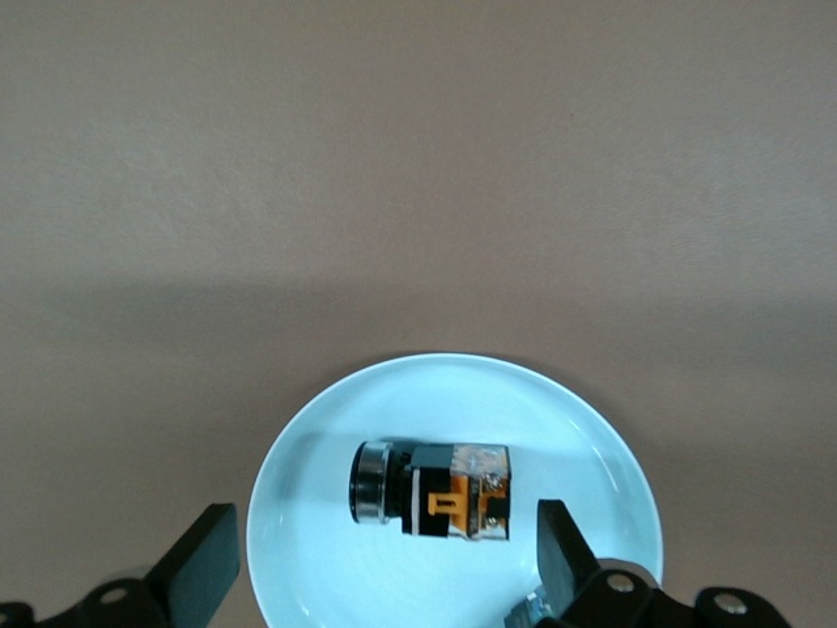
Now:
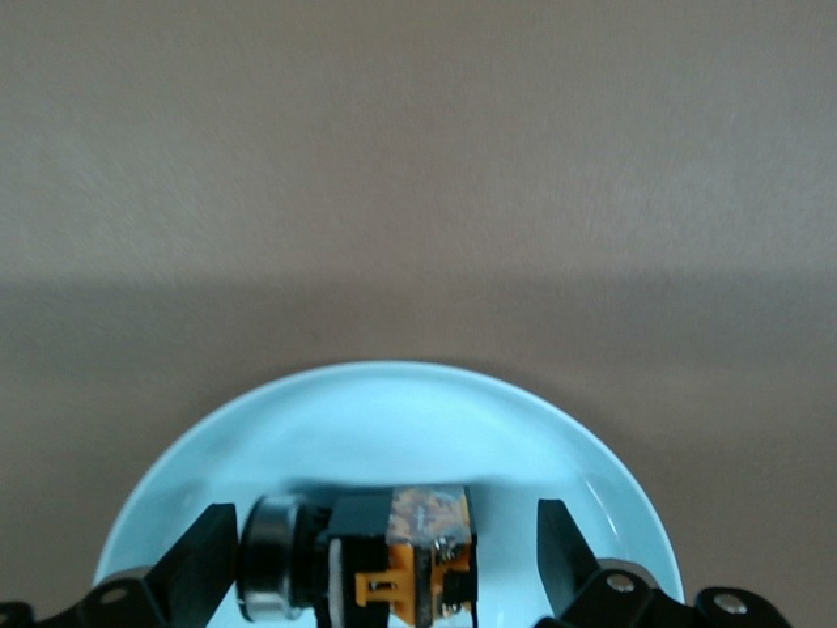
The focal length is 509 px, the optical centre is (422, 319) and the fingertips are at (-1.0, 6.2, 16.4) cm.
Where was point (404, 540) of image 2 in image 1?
[462, 473]
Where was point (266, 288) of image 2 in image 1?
[369, 296]
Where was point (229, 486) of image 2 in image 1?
[341, 435]
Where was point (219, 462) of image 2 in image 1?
[334, 419]
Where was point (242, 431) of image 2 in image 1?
[350, 398]
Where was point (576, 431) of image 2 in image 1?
[590, 413]
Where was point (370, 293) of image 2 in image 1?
[444, 304]
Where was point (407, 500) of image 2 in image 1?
[464, 451]
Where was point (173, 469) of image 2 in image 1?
[303, 422]
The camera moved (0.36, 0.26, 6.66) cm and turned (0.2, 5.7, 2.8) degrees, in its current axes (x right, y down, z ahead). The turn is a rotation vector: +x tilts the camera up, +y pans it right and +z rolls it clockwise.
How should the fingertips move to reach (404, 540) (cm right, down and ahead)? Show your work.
Same point in image 1: (462, 473)
Lens distortion: small
Without the rotation = (462, 473) rotated by (-0.2, -5.7, -2.8) degrees = (419, 473)
Parallax in y = 473 - 540 = -67 px
Pixels from centre = 473 - 319 = 154 px
Depth = (focal length × move down - pixels from centre × move ahead) / parallax = (509 × 0.26 - 154 × 6.66) / (-67) = (132.34 - 1025.64) / (-67) = -893.3 / (-67) = 13.3 cm
Right of the camera = (x - centre x) × depth / focal length = (404 - 422) × 13.3 / 509 = -0.5 cm
Down from the camera = (y - centre y) × depth / focal length = (540 - 319) × 13.3 / 509 = 5.8 cm
Offset = (right, down, depth) - fingertips = (-0.5, 5.8, 13.3) - (-1.0, 6.2, 16.4) = (0.5, -0.4, -3.1) cm
Would the fingertips close on that exact spot? maybe
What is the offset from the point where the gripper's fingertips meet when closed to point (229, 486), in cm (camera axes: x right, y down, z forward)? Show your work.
Same point in image 1: (341, 435)
Lens distortion: small
Without the rotation = (341, 435) rotated by (-0.2, -5.7, -2.8) degrees = (294, 444)
Parallax in x = 294 - 229 = 65 px
Pixels from centre = 294 - 422 = -128 px
Depth = (focal length × move right - pixels from centre × move ahead) / parallax = (509 × 0.36 - (-128) × 6.66) / 65 = (183.24 - (-852.48)) / 65 = 1035.72 / 65 = 15.9 cm
Right of the camera = (x - centre x) × depth / focal length = (229 - 422) × 15.9 / 509 = -6.0 cm
Down from the camera = (y - centre y) × depth / focal length = (486 - 319) × 15.9 / 509 = 5.2 cm
Offset = (right, down, depth) - fingertips = (-6.0, 5.2, 15.9) - (-1.0, 6.2, 16.4) = (-5.0, -1.0, -0.5) cm
Would the fingertips close on that exact spot? no
